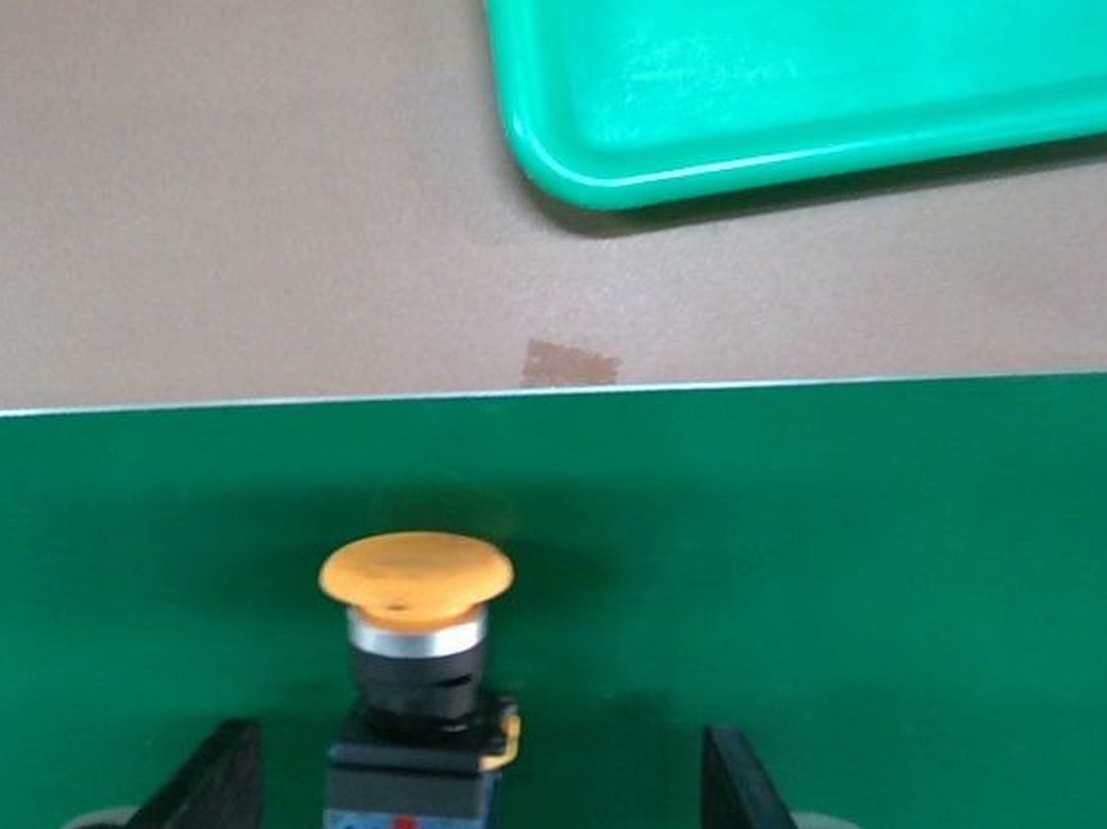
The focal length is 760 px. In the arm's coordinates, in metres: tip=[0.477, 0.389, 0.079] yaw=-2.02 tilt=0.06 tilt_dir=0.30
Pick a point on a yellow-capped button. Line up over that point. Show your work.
Yellow-capped button: pixel (413, 584)
Spot straight below the gripper: (488, 744)
Offset right in the picture: about -0.013 m
Offset up in the picture: about 0.038 m
Picture right, in the arm's axes = (cos(yaw), sin(yaw)) = (cos(-2.02), sin(-2.02)) = (-0.434, -0.901)
Picture up, in the arm's axes = (-sin(yaw), cos(yaw)) = (0.901, -0.434)
Move = offset right * picture right + offset up * picture up = -0.013 * (-0.434, -0.901) + 0.038 * (0.901, -0.434) = (0.040, -0.005) m
Target = tip + move = (0.477, 0.389) + (0.040, -0.005) = (0.517, 0.384) m
Length of the move = sqrt(0.040^2 + (-0.005)^2) = 0.040 m
Already lined up (within 0.02 m)? 0.040 >= 0.02, so no
